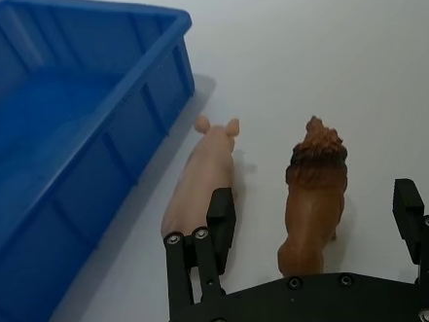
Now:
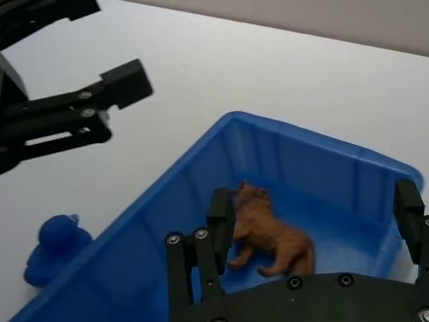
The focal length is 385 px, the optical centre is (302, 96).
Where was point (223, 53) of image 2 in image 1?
out of view
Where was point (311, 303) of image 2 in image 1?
on the gripper
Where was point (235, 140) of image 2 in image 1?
[15, 27]
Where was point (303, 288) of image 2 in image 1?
on the gripper
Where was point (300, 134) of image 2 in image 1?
[75, 3]
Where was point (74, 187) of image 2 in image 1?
out of view
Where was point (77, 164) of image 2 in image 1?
out of view
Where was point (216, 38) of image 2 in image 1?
out of view
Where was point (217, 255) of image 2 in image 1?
on the gripper
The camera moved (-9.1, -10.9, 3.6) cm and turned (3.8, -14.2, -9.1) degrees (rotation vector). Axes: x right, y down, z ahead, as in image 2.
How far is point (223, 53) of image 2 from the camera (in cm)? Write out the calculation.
In image 1: out of view, so can't triangulate
Depth: about 57.0 cm
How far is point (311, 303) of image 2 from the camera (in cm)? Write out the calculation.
In image 1: it moves with the camera, so can't triangulate
Depth: about 10.6 cm
